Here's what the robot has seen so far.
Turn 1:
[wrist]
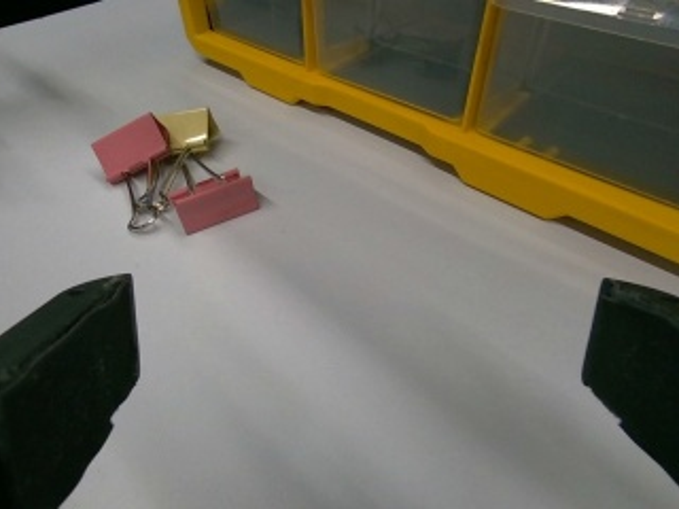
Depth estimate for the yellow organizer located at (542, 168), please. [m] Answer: 0.233m
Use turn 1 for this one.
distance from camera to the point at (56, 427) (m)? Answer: 0.058m
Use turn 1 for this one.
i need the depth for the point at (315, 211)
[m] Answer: 0.250m
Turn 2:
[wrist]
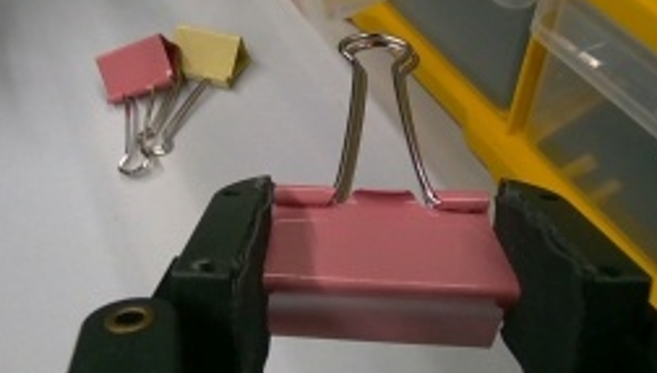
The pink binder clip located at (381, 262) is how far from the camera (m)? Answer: 0.082m
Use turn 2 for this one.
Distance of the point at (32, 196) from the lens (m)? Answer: 0.284m
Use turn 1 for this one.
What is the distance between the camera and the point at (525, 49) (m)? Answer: 0.214m
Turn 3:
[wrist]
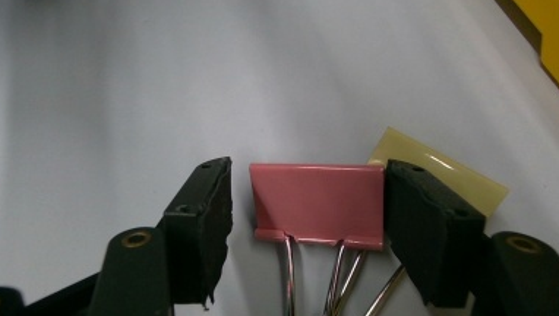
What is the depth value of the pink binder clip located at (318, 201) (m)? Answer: 0.085m
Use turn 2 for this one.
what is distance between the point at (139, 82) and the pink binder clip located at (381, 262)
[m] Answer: 0.251m
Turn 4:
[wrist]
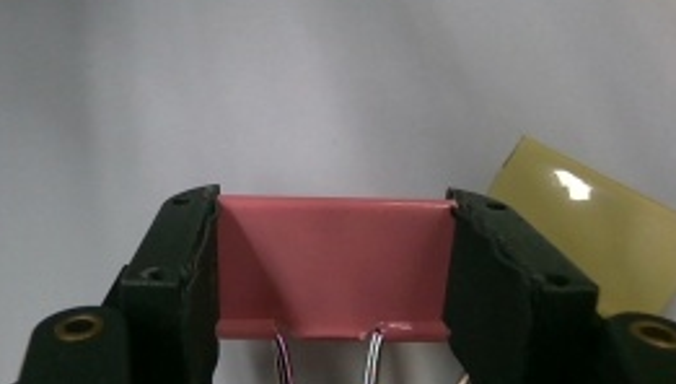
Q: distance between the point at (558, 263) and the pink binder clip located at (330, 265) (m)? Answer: 0.031m
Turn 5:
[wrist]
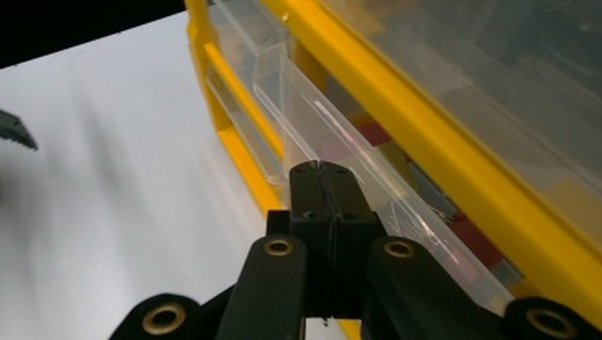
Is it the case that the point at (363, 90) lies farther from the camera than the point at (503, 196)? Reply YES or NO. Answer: YES
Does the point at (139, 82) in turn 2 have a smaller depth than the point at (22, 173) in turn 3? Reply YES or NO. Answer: NO
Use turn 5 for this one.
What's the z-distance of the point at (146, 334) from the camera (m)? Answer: 0.050m
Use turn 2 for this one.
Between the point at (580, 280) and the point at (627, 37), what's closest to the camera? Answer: the point at (580, 280)
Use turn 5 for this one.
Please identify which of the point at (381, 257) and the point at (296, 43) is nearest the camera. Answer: the point at (381, 257)
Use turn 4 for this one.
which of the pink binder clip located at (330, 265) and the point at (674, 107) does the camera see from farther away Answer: the point at (674, 107)
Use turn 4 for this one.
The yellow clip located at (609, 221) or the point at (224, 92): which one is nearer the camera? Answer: the yellow clip located at (609, 221)
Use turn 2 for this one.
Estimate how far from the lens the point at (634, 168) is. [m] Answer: 0.192m
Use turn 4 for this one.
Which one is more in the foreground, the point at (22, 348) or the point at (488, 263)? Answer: the point at (488, 263)
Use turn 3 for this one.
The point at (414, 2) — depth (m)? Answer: 0.160m
